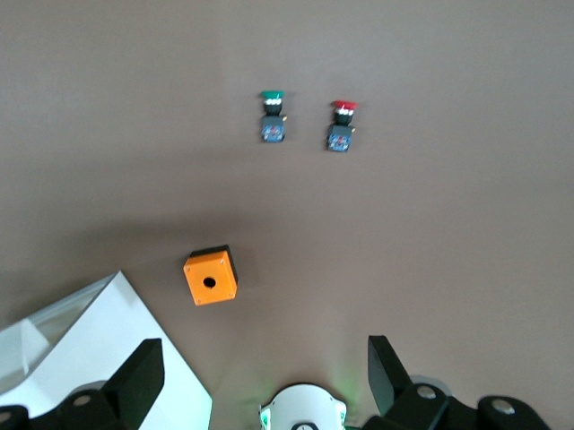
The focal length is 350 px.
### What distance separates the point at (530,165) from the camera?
60.7 cm

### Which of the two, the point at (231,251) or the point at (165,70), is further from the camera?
the point at (231,251)

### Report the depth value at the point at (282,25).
52.9 cm

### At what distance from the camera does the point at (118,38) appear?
52.8 cm

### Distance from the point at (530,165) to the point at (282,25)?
48.7 cm

